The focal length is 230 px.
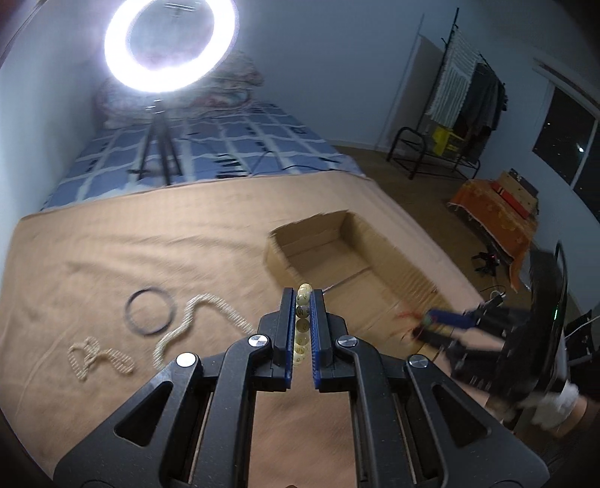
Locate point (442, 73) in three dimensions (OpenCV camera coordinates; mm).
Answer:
(1138, -1314, 1238)

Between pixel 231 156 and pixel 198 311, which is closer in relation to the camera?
pixel 198 311

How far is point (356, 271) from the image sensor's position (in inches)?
14.70

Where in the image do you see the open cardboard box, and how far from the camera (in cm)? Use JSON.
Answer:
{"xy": [330, 255], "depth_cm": 38.8}

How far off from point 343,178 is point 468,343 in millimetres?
511

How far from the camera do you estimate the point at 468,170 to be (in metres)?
2.475

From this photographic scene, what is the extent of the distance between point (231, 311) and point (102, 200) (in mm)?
380

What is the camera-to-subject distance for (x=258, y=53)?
111.3 centimetres

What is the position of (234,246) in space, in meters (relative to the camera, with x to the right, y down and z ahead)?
(-0.107, 0.013, 0.363)

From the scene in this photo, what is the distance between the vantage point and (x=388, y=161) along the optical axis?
1928 millimetres

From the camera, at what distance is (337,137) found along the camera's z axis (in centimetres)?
187.2

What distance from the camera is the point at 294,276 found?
0.265 m

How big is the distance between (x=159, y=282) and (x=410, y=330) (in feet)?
1.226

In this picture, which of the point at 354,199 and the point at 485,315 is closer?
the point at 485,315

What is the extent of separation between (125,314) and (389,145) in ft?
8.028

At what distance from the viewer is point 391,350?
0.274m

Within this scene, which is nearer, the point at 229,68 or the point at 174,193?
the point at 174,193

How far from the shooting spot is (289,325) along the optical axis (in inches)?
3.59

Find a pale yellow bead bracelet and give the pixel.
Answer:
[302, 319]
